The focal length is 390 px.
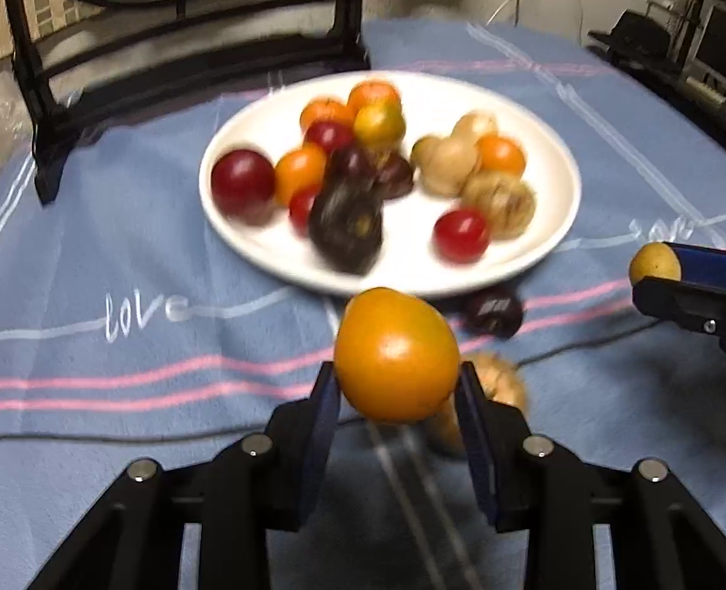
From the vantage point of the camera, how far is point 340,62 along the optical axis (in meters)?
0.370

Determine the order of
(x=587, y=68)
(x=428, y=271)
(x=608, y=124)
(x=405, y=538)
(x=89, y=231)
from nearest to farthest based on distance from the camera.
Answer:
(x=405, y=538), (x=428, y=271), (x=89, y=231), (x=608, y=124), (x=587, y=68)

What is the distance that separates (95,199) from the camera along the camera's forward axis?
0.264m

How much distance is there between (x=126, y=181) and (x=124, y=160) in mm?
40

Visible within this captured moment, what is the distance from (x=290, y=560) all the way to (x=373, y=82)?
327 millimetres

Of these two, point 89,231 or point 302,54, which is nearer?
point 89,231

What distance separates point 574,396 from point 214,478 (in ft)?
0.560

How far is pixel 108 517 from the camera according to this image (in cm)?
5.5

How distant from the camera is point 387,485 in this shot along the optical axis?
15.3 cm

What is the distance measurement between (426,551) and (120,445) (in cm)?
14.7

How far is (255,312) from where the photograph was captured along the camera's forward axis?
20.2 centimetres

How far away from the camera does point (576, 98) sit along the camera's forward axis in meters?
0.355

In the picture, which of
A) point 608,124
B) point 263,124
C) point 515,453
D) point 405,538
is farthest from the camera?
point 608,124

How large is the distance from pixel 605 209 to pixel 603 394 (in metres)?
0.156

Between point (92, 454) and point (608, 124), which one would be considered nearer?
point (92, 454)

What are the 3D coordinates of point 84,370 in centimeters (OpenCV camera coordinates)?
(-15.7, 4.4, 17.7)

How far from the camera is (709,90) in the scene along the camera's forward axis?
0.685 m

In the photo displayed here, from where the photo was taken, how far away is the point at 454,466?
158mm

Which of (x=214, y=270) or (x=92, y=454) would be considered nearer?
(x=92, y=454)

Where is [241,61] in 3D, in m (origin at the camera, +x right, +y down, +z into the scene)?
(-0.129, -0.234, 0.336)

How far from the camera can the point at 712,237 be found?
23.1cm

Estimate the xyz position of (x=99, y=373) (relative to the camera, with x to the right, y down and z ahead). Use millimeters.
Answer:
(-144, 45, 176)

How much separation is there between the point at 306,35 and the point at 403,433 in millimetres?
382
